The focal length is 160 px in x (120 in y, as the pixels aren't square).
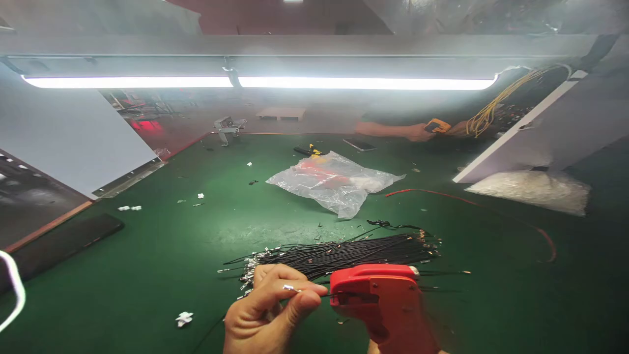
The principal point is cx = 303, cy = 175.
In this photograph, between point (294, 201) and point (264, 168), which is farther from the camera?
point (264, 168)

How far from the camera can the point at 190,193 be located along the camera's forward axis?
41.9 cm

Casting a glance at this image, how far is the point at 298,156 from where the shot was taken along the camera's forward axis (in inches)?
23.96

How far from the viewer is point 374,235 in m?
0.309

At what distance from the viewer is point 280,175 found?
415 millimetres

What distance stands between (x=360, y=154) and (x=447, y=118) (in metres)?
0.431

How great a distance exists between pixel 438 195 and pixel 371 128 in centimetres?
55.6

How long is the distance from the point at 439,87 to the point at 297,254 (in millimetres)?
381

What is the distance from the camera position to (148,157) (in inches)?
20.50

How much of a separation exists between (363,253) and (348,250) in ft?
0.084

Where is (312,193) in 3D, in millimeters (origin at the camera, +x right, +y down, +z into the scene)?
(20, 53, 341)

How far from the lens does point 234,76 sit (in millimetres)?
185

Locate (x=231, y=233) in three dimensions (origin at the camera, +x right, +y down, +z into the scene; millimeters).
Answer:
(-145, 155, 312)

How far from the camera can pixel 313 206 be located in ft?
1.252

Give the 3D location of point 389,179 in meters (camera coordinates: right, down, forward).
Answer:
(0.227, 0.014, 0.410)

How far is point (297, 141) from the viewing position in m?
0.739

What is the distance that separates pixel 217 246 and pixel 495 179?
2.278ft

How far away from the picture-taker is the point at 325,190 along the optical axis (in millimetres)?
361

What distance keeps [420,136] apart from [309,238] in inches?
28.16
